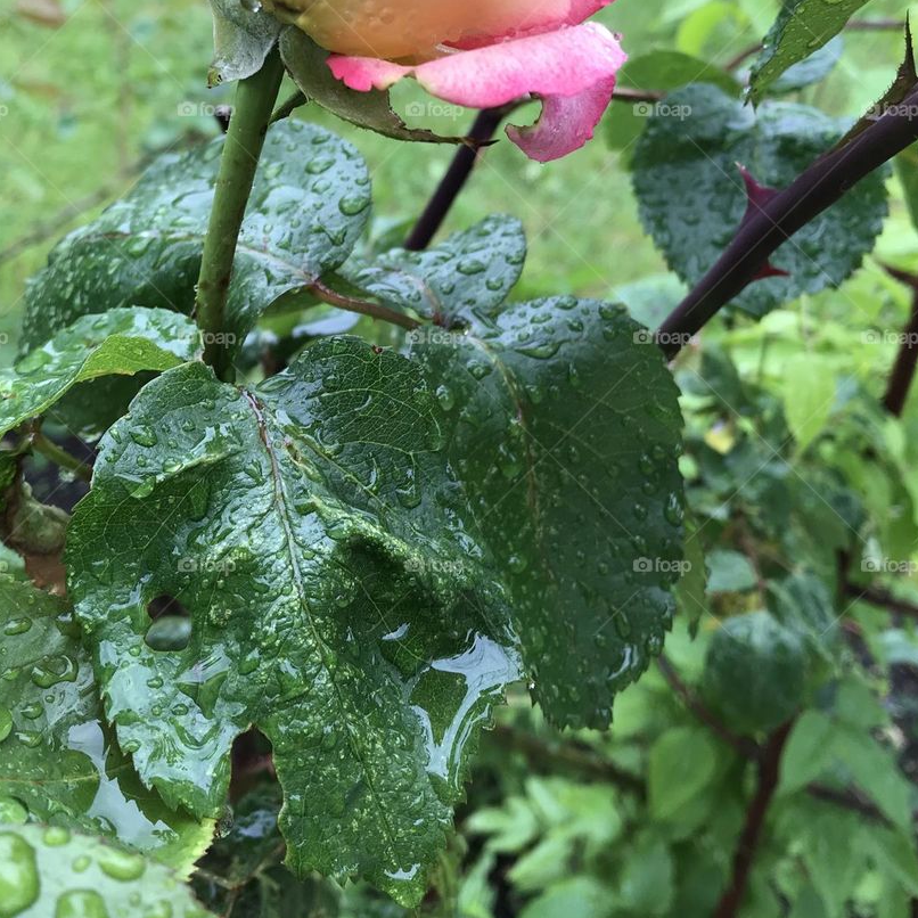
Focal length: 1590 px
| the wet green leaf near (x=297, y=600) est. width | 5 cm |
| camera range to the wet green leaf near (x=297, y=600) | 20 cm |
| lens-to-green rose stem near (x=231, y=204) distance | 22 cm |
